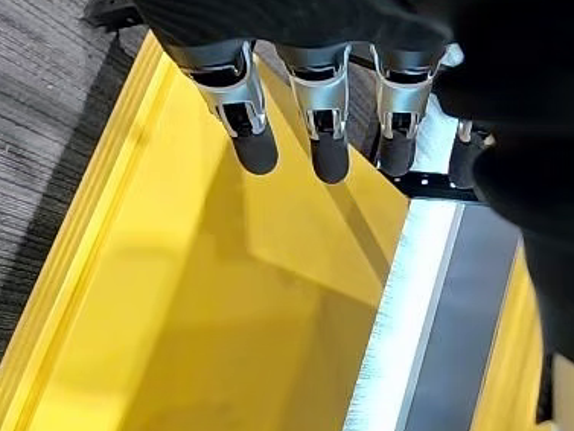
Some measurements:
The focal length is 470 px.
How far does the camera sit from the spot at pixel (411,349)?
About 91.4 cm

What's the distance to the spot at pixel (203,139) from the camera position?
About 43.0 cm

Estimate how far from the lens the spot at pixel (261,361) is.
About 48.3 cm

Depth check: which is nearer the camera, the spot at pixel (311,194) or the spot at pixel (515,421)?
The spot at pixel (515,421)

